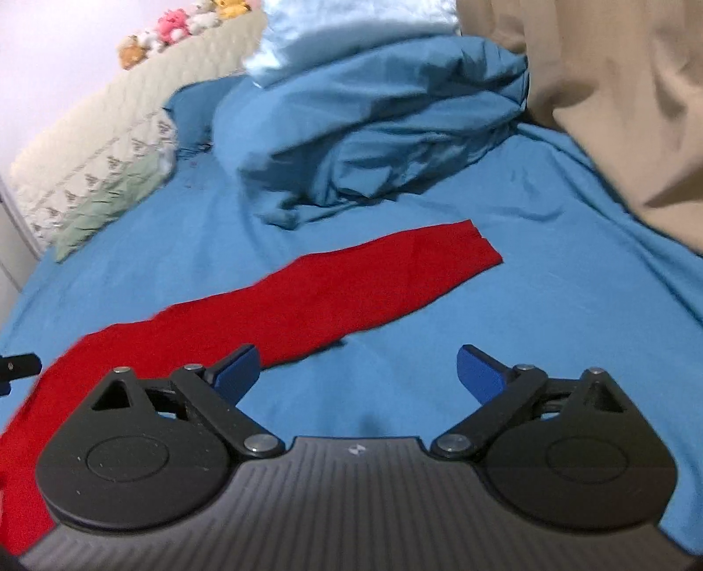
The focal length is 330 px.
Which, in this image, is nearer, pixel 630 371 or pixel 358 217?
pixel 630 371

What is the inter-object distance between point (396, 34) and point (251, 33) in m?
1.240

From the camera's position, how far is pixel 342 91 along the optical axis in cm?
39.9

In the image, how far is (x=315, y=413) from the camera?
0.831 ft

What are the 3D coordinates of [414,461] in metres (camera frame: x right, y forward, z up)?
(0.011, 0.054, -0.034)

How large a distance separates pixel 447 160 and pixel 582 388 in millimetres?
440

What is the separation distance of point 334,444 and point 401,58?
50.0 cm

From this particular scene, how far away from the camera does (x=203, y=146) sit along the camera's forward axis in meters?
1.177

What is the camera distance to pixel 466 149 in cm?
45.9

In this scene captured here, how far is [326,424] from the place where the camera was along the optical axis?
0.243 metres

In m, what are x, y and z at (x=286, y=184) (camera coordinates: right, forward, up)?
(-0.101, 0.446, 0.140)

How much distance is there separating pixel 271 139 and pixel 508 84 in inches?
16.79

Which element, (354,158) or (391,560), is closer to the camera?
(391,560)

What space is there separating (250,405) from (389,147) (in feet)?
1.187

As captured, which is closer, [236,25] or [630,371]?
[630,371]

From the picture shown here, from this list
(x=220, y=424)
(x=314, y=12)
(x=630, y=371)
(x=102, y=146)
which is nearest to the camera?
(x=220, y=424)

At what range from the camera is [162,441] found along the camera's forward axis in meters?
0.052

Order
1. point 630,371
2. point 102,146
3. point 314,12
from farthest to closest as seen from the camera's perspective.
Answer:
point 102,146 > point 314,12 > point 630,371

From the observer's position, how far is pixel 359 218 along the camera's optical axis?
0.431 m

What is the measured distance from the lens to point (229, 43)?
1.152 meters

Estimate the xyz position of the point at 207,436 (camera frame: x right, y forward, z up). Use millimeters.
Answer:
(-31, 57, -32)

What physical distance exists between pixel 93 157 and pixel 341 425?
5.507 ft

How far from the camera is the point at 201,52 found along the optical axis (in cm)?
112.2
